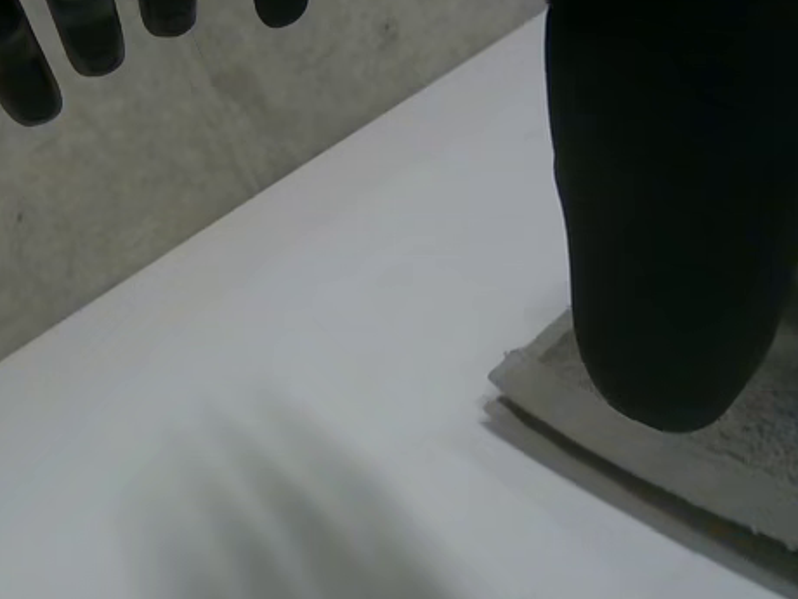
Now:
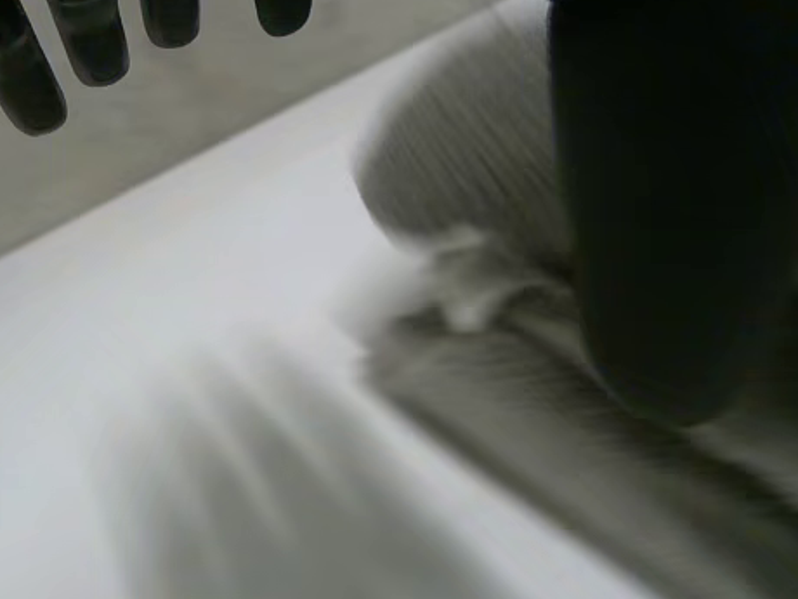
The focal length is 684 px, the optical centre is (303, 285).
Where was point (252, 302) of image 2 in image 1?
[399, 324]
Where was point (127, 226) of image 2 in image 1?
[220, 261]
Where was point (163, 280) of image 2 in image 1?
[287, 310]
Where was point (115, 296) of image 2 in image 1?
[238, 330]
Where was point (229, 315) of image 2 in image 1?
[379, 338]
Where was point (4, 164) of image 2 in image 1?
[87, 210]
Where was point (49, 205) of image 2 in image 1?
[132, 248]
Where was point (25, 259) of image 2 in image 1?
[117, 303]
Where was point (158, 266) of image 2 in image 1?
[274, 297]
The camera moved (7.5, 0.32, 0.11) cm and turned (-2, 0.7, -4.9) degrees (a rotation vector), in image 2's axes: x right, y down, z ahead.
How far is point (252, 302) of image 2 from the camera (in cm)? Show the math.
Same point in image 1: (399, 324)
Lens distortion: small
Without the rotation = (399, 324) rotated by (2, -0.7, 4.9) degrees = (388, 308)
Parallax in x = 388 − 252 = 136 px
Pixels from centre = 388 − 303 = 85 px
Depth = (focal length × move right − pixels from centre × move ahead) ÷ parallax = (684 × 7.5 − 85 × 0.11) ÷ 136 = (5130 − 9.35) ÷ 136 = 5120.65 ÷ 136 = 37.7 cm
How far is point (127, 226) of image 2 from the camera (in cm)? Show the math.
Same point in image 1: (220, 261)
Lens distortion: small
Without the rotation = (220, 261) rotated by (2, -0.7, 4.9) degrees = (215, 230)
Parallax in x = 215 − 127 = 88 px
Pixels from centre = 215 − 303 = -88 px
Depth = (focal length × move right − pixels from centre × move ahead) ÷ parallax = (684 × 7.5 − (-88) × 0.11) ÷ 88 = (5130 − (-9.68)) ÷ 88 = 5139.68 ÷ 88 = 58.4 cm
